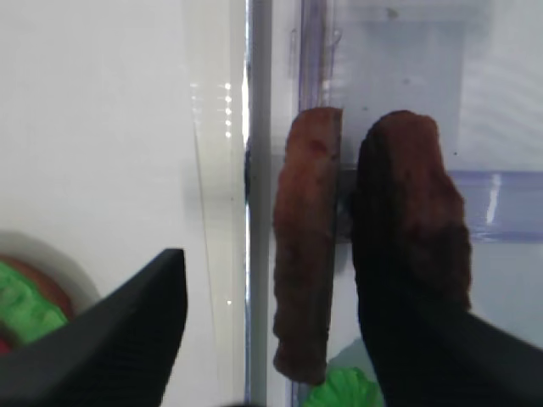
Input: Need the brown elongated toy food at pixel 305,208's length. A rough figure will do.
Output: Around 8 centimeters, longest side.
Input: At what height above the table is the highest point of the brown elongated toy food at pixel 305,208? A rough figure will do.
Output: Its top is 9 centimeters up.
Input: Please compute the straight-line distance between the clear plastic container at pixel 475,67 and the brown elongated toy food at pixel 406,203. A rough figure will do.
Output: It's about 11 centimeters.
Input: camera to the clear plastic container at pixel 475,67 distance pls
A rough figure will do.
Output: Its depth is about 18 centimeters.
